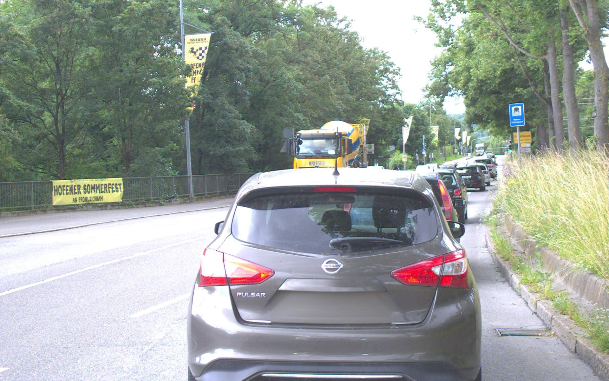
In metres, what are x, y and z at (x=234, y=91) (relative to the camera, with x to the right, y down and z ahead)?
(-3.45, -4.79, 55.35)

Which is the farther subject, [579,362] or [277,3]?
[277,3]

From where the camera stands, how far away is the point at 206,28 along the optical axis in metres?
52.0

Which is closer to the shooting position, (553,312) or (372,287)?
(372,287)

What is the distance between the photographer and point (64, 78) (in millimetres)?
44137

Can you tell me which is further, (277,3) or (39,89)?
(277,3)

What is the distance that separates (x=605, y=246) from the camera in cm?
1091

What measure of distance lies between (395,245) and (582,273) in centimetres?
526

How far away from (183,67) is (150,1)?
347cm

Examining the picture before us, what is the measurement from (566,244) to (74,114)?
34626mm

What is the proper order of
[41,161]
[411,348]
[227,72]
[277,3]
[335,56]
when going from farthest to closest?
[335,56], [277,3], [227,72], [41,161], [411,348]

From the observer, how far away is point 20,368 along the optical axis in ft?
27.5

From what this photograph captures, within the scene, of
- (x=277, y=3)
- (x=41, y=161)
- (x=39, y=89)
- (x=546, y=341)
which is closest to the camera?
(x=546, y=341)

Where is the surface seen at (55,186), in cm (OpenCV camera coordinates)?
(-972, -1, 4277)

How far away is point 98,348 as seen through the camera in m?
9.20

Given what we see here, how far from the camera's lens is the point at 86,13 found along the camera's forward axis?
4348cm

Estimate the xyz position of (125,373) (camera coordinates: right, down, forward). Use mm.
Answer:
(-1331, 1394, 8186)

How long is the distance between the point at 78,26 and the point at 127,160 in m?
6.73

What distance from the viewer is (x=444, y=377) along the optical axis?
5.93 meters

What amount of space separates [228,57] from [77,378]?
4804 cm

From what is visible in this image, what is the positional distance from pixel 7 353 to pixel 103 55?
1534 inches

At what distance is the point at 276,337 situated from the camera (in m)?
6.06

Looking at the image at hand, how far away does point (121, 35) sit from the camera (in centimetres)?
4604
